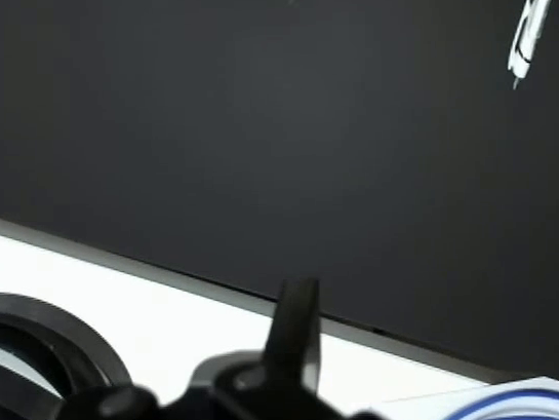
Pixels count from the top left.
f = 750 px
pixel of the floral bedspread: Can't see any floral bedspread
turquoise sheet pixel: No turquoise sheet in this image
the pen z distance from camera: 45.4 cm
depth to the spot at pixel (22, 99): 55.1 cm
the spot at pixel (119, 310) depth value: 64.5 cm
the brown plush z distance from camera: No brown plush in view
